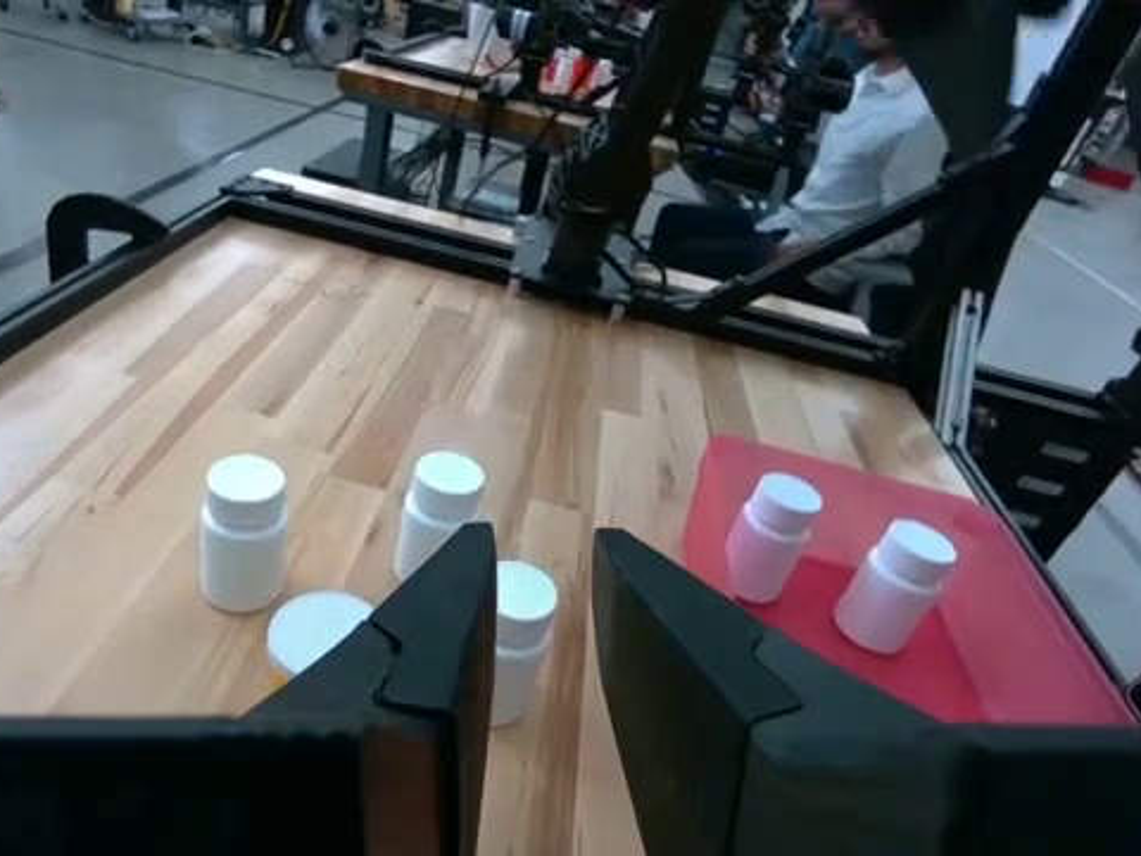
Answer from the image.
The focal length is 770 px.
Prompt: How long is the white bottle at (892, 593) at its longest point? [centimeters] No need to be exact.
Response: 8 cm.

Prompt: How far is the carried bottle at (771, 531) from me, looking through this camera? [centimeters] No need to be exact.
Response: 43 cm.

